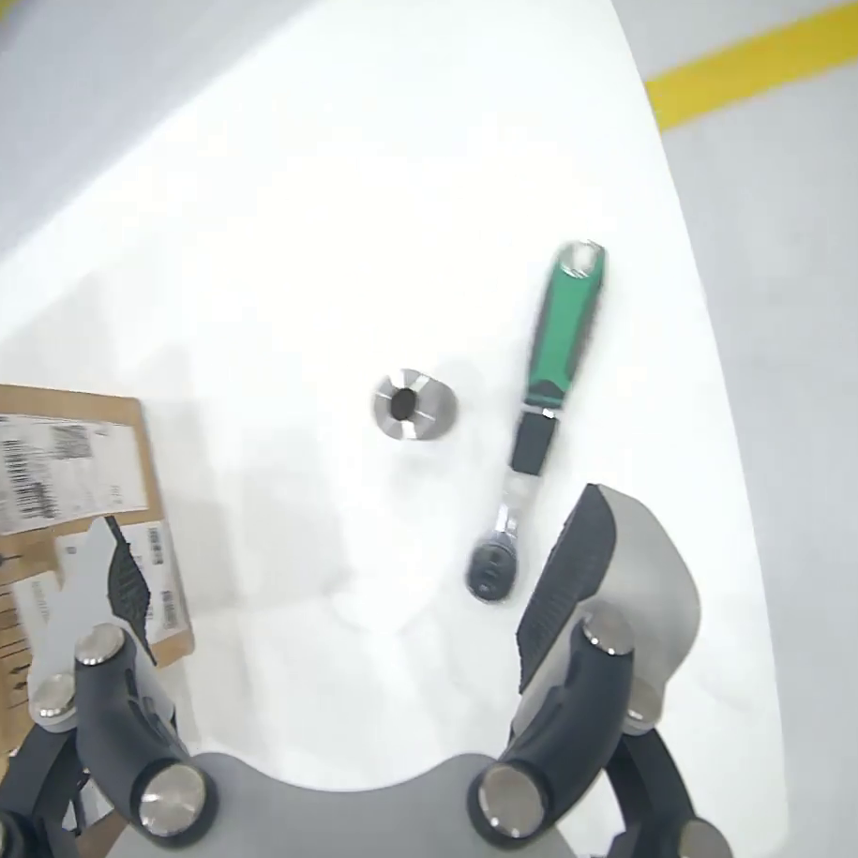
Input: If the short hollow silver metal cylinder seen at (412, 404) were pushed sideways until it fit snugly against the green handle, which way would it travel in the photo, right or left?
Output: right
Input: If the green handle tows the short hollow silver metal cylinder seen at (412, 404) behind it, which way is the pair heading in the image, right or left?
Output: right
